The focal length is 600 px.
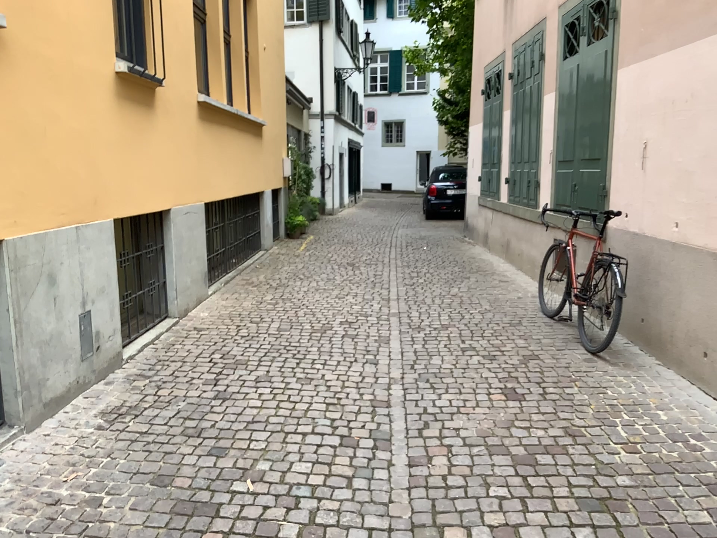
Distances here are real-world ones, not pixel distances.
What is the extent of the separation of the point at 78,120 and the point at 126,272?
1.21 metres

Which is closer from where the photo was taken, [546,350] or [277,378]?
[277,378]

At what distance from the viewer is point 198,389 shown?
387cm

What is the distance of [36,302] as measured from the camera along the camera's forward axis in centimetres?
326

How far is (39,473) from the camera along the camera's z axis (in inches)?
110

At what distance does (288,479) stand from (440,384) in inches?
59.9

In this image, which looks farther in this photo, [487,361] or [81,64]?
[487,361]

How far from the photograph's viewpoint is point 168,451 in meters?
3.04

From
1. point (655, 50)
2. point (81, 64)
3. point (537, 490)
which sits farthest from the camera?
point (655, 50)

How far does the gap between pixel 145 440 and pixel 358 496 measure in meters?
1.21

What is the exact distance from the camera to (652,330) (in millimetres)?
4398

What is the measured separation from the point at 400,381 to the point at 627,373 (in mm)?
1548

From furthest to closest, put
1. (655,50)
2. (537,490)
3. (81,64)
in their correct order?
1. (655,50)
2. (81,64)
3. (537,490)

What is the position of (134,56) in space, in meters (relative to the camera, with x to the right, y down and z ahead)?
(-1.59, -1.55, 4.38)

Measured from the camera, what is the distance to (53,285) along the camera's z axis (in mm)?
3410

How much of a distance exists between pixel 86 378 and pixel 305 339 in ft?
5.79

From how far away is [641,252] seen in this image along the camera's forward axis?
455cm

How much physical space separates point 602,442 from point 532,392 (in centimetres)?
74

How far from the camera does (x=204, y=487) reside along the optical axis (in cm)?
272

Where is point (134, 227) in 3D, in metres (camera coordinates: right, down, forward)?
(-1.70, -0.33, 4.70)

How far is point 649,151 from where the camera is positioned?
4.38 metres

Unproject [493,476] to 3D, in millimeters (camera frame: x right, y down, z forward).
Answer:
(662, 976, 2836)
